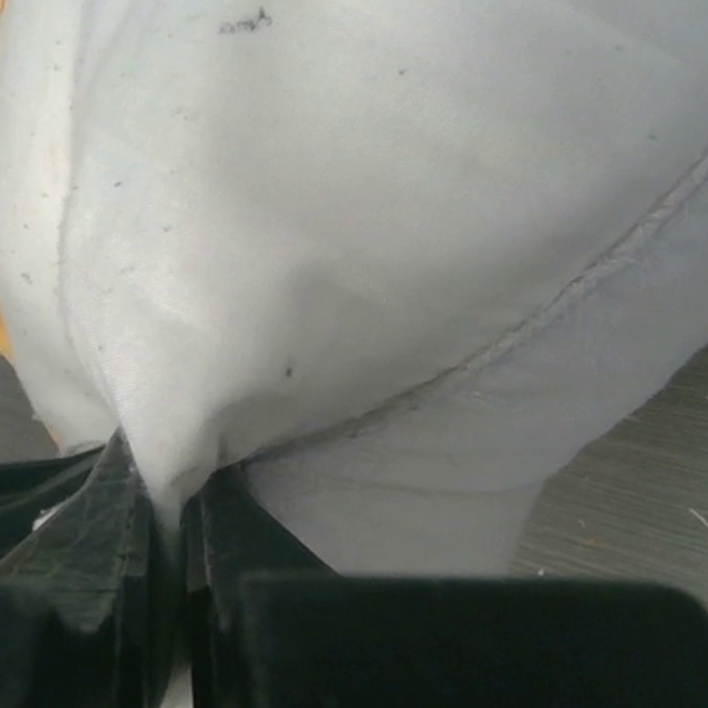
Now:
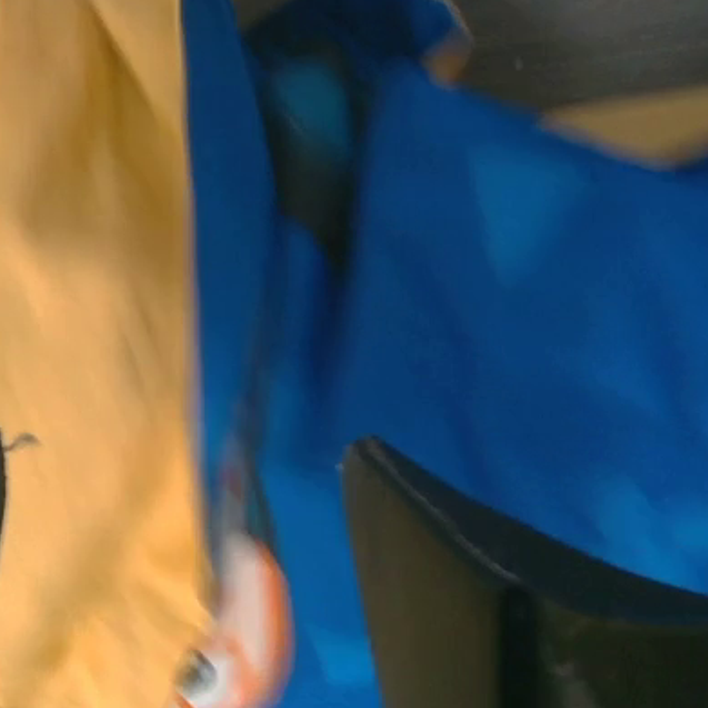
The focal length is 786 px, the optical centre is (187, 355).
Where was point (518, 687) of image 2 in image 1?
on the gripper
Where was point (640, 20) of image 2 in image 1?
out of view
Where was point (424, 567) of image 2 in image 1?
on the gripper
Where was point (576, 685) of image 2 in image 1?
on the gripper
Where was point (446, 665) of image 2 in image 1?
on the gripper
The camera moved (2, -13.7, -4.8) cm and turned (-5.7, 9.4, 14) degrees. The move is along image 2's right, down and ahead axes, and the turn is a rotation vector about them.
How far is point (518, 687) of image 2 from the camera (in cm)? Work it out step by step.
Match in image 1: it moves with the camera, so can't triangulate
Estimated depth ≈ 7.1 cm
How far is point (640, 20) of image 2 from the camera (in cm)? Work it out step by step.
Match in image 1: out of view, so can't triangulate
Estimated depth ≈ 30.6 cm
